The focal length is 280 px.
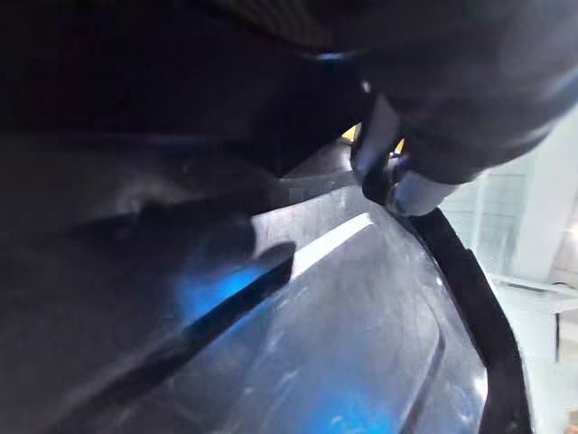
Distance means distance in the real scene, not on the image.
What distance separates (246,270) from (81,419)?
52mm

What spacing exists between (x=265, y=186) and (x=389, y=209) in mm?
46

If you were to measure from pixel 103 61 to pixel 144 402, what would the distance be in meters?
0.083

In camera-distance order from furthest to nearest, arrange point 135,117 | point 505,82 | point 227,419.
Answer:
point 227,419
point 135,117
point 505,82

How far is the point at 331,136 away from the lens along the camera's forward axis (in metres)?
0.112

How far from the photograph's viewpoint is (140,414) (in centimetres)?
7.6

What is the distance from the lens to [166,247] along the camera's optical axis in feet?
0.255

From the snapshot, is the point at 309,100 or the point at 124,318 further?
the point at 309,100

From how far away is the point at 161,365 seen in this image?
0.072 m

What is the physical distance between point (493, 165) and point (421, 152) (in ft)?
0.060

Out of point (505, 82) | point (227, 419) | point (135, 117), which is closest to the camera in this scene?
point (505, 82)

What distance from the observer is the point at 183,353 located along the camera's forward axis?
0.253ft

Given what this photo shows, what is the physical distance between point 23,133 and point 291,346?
103 millimetres

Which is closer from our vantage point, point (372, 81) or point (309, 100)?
point (372, 81)

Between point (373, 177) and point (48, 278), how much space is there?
9.9 cm

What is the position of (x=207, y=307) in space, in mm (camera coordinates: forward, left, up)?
(83, 26, -22)

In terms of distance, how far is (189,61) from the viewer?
2.69 inches

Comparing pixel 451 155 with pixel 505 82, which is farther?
pixel 451 155

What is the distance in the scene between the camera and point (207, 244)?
0.283ft

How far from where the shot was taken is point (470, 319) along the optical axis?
0.256 metres

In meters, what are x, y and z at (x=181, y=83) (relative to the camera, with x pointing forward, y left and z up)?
(0.071, 0.029, 0.038)

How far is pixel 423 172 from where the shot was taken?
86 mm

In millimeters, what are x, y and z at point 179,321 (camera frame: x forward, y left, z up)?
(77, 31, -24)
